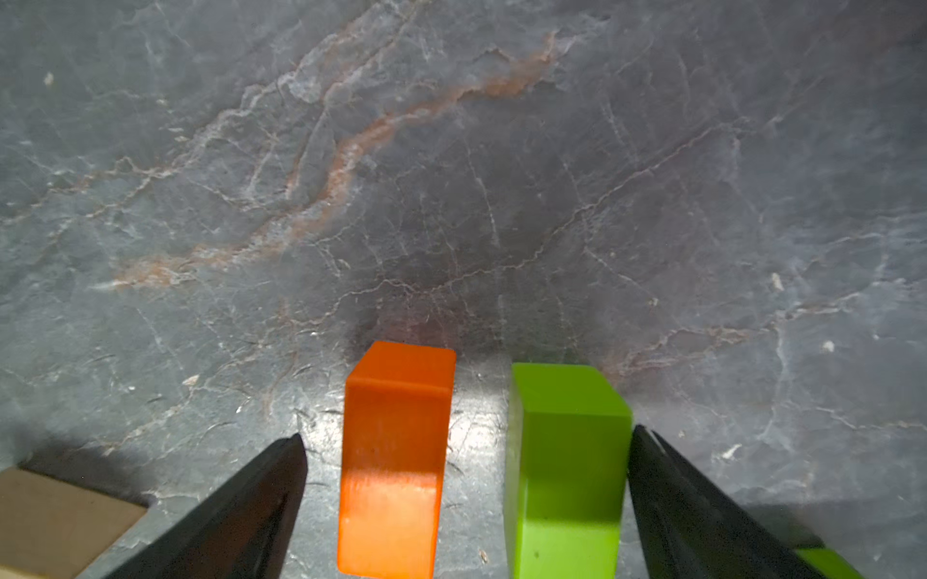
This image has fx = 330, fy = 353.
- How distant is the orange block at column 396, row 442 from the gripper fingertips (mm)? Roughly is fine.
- 24 mm
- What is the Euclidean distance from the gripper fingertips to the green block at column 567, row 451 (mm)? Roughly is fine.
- 27 mm
